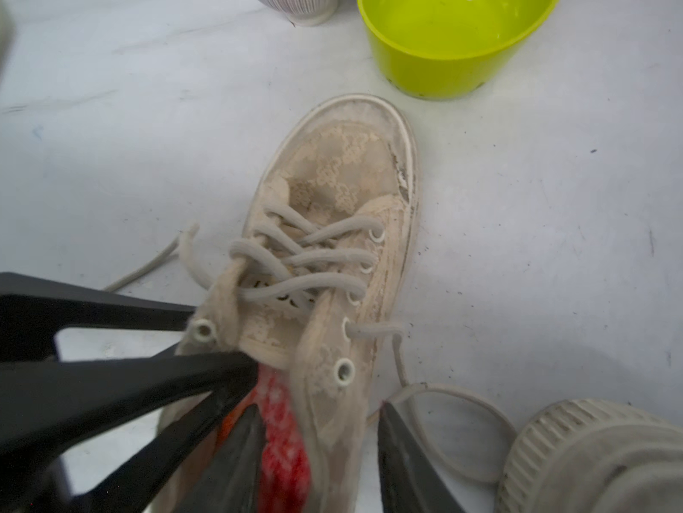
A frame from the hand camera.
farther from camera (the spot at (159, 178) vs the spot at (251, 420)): spot at (159, 178)
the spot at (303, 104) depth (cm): 22.6
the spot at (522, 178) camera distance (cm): 19.4
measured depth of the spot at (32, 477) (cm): 6.0
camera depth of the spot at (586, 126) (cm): 20.1
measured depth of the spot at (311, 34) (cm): 24.7
